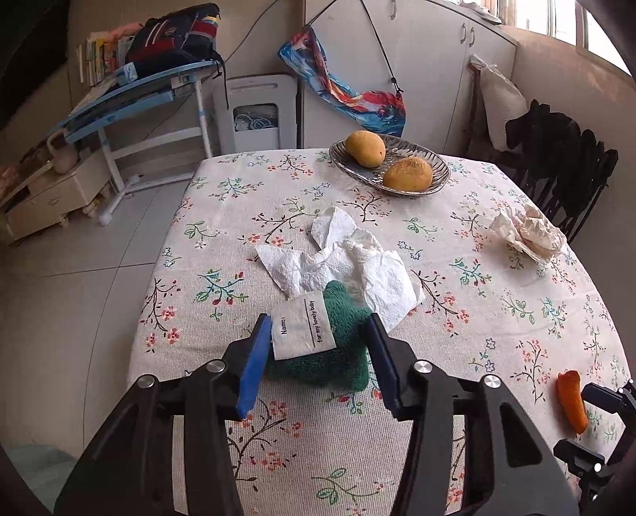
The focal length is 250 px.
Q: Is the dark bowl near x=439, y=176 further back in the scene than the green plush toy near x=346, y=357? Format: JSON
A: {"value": true}
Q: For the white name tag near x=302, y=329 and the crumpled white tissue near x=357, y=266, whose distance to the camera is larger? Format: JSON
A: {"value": "crumpled white tissue"}
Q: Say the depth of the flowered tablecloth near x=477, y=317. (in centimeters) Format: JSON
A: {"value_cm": 14.8}
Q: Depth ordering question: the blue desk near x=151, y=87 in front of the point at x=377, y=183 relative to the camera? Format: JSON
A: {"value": false}
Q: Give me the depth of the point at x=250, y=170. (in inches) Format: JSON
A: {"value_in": 10.4}
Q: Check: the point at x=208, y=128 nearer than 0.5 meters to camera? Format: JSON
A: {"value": false}
